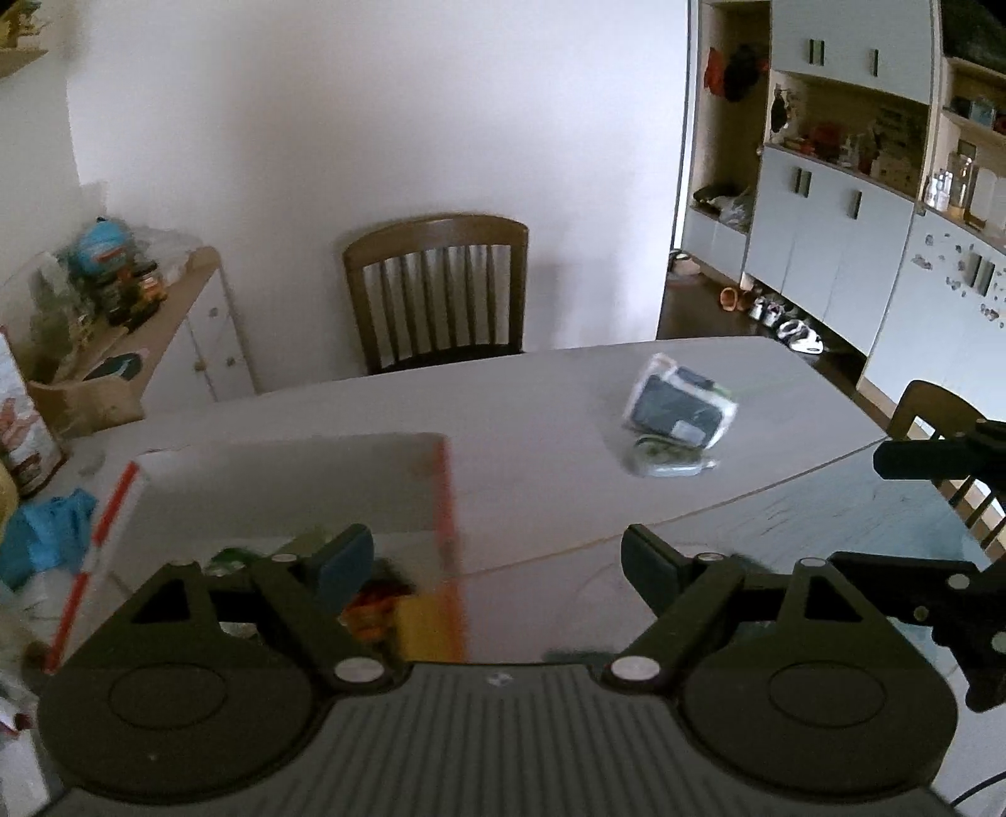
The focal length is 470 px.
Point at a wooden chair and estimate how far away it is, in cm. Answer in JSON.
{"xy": [437, 293], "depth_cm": 114.3}
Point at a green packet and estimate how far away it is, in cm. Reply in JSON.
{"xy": [230, 557], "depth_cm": 33.7}
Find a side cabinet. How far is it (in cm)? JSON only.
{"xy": [183, 327], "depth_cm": 71.4}
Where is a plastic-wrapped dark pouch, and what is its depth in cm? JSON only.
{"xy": [683, 409], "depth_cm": 46.0}
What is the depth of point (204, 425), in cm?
50.6
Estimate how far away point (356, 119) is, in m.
0.875
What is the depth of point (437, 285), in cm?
113.1
